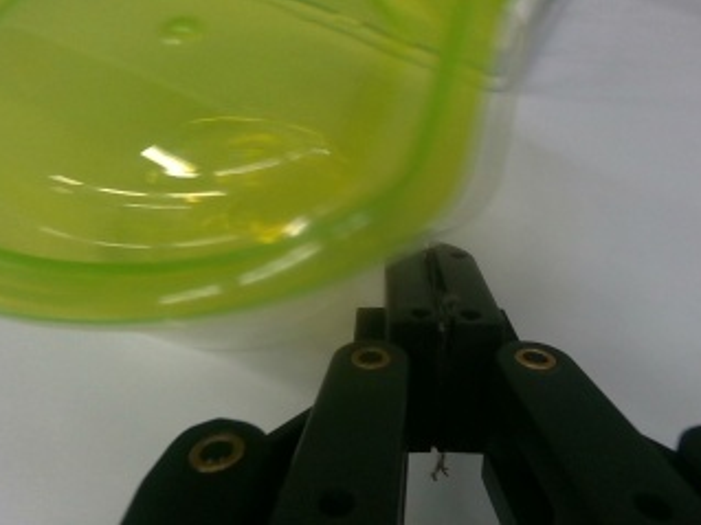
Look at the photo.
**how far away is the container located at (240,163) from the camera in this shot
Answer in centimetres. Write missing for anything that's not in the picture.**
~13.9 centimeters

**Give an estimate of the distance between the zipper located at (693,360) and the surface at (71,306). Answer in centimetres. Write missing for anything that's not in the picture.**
missing

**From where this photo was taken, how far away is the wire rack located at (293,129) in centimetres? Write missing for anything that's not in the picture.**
missing

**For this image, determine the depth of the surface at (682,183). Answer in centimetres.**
~14.0 centimeters

